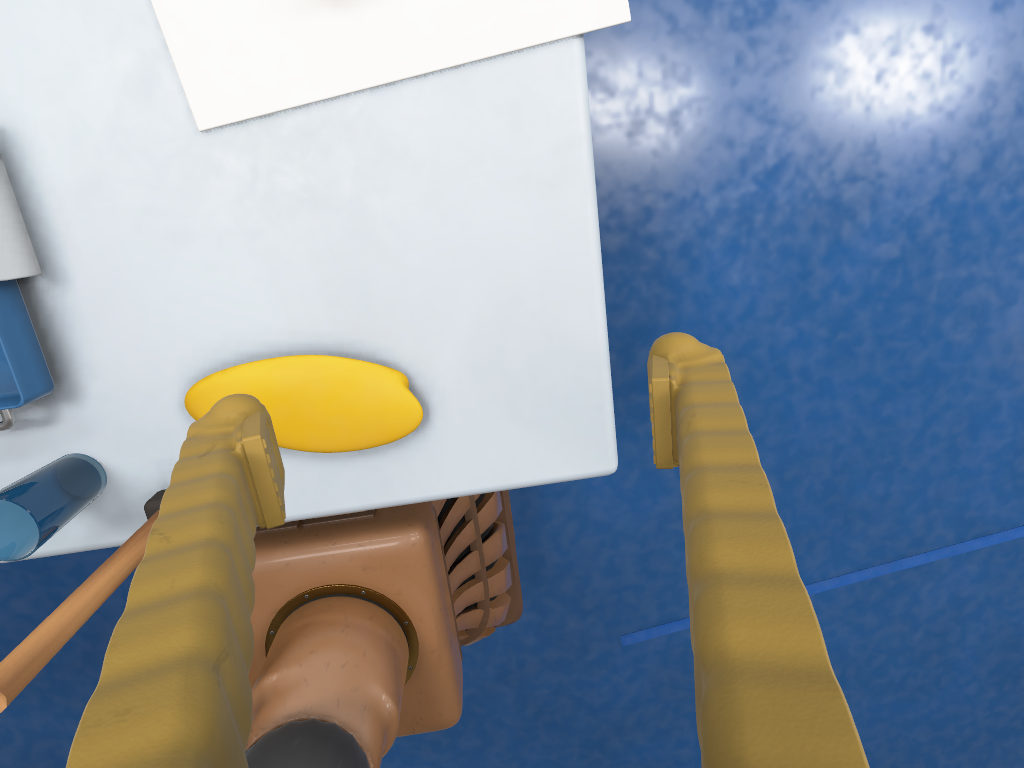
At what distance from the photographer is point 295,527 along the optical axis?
843 millimetres

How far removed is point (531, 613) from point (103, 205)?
1.437 m

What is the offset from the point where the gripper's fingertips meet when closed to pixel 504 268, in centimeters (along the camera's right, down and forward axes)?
(1.0, -13.6, 41.8)

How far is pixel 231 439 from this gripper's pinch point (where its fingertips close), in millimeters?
83

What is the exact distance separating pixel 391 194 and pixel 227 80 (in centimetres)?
18.3

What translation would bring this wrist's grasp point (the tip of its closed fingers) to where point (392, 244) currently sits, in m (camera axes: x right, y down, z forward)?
(-0.109, -0.159, 0.403)

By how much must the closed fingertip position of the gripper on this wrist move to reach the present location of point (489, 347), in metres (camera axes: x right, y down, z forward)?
(-0.007, -0.052, 0.442)

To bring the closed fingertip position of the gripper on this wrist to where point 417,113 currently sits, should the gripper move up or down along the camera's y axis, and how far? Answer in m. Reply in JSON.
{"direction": "up", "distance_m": 0.282}

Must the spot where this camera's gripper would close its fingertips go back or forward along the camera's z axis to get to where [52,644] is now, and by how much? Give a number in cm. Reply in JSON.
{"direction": "forward", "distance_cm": 23.5}

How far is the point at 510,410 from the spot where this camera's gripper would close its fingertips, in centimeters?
46.5

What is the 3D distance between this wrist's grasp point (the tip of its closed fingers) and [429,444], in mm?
480

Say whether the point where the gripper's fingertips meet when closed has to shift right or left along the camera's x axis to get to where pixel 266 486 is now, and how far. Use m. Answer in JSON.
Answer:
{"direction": "left", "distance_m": 0.061}

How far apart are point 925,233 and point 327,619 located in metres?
1.568

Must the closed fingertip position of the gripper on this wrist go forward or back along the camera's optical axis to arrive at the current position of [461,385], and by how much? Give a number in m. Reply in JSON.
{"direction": "forward", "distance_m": 0.452}

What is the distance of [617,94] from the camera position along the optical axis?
4.336 ft

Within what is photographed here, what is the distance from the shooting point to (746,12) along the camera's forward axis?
50.91 inches

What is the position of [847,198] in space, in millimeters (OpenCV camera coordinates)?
(795, -439, 1420)

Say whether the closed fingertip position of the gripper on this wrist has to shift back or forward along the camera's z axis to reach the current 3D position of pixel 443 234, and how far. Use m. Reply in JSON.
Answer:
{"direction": "forward", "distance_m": 0.404}

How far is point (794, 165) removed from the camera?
1.390 metres

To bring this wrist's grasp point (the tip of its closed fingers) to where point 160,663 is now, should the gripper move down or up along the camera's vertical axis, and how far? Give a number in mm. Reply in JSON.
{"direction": "down", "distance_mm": 34}
